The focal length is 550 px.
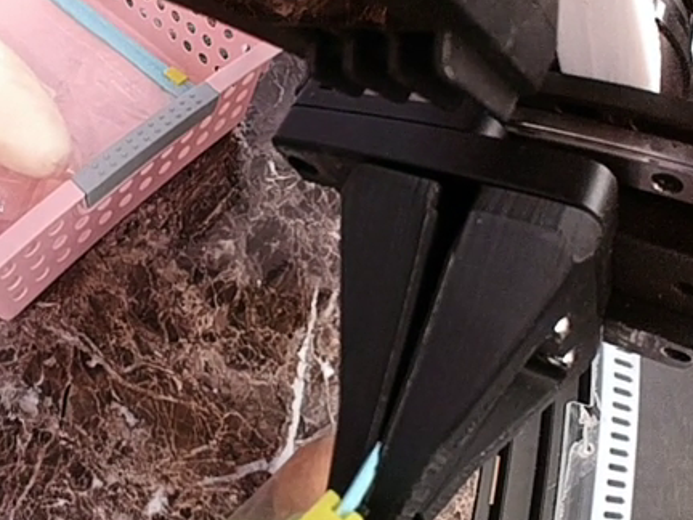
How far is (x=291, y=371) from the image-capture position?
0.935 ft

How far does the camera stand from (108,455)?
238 millimetres

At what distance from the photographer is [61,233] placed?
23.1 centimetres

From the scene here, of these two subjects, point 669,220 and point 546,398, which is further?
point 546,398

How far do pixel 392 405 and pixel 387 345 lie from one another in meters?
0.011

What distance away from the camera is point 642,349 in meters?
0.119

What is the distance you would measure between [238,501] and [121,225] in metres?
0.160

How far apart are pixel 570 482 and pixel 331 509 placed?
273 millimetres

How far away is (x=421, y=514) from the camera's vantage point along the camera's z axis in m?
0.103

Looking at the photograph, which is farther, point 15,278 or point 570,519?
point 570,519

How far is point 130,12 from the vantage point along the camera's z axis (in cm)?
33.1

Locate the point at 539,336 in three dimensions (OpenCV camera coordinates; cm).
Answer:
(3.2, 1.2, 8.6)

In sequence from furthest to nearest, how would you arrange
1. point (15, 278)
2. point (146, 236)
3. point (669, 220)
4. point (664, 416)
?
point (664, 416), point (146, 236), point (15, 278), point (669, 220)

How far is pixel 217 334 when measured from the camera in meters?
0.281

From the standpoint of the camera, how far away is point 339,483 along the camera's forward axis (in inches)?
3.80

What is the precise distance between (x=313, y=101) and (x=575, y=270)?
64 millimetres

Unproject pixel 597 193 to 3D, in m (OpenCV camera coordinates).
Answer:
(0.040, -0.011, 0.081)

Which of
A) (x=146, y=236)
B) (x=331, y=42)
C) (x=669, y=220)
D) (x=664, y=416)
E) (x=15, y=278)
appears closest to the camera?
(x=331, y=42)

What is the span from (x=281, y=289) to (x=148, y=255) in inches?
2.99

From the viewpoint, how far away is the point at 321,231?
326 millimetres

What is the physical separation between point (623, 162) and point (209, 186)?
0.263 meters

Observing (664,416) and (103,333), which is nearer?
(103,333)

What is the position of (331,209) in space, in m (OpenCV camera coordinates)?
(-0.009, -0.031, 0.334)
